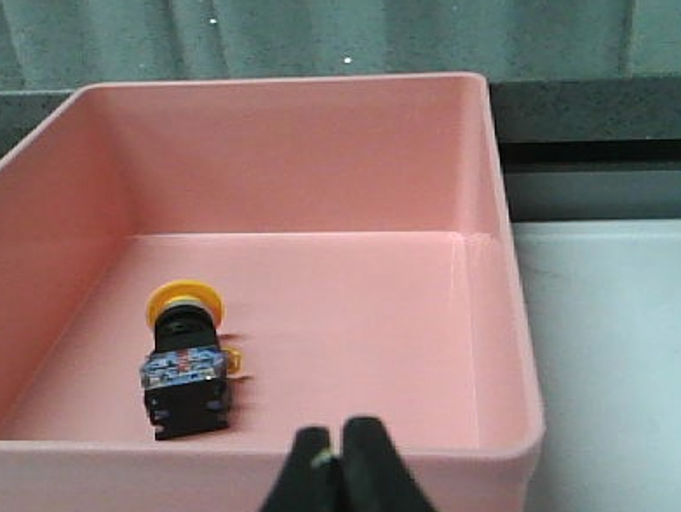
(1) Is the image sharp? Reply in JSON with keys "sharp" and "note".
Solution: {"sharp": false, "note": "slightly soft and low in detail"}
(2) Which is more close to camera, the surface at column 82, row 420 or the surface at column 279, row 457?
Solution: Closer: the surface at column 279, row 457
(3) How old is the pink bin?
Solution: Can't tell from the photo.
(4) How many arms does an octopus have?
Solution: An octopus has eight arms.
(5) distance camera the button near column 185, row 364
No need to be exact.
Solution: The button near column 185, row 364 sits about 38 cm away.
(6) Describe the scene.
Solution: A pink rectangular bin sits on a pale surface, holding a black device with a round yellow top and a blue-patterned section. Two dark gripper fingertips show at the bottom edge. Behind the bin are a dark speckled ledge and a greenish backdrop.
